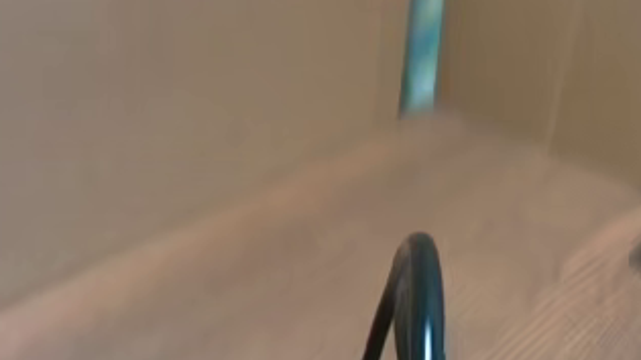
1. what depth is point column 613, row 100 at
Its depth is about 33.0 inches.
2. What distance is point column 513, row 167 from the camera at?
Estimated at 35.5 inches.
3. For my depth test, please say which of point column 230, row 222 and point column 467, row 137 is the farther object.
Point column 467, row 137, by depth.
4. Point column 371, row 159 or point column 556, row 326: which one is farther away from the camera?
The farther one is point column 371, row 159.
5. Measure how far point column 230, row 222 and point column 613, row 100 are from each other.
I'd say 20.3 inches.
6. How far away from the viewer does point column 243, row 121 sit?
I'd estimate 31.8 inches.
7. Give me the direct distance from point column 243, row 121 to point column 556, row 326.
I'd say 16.8 inches.
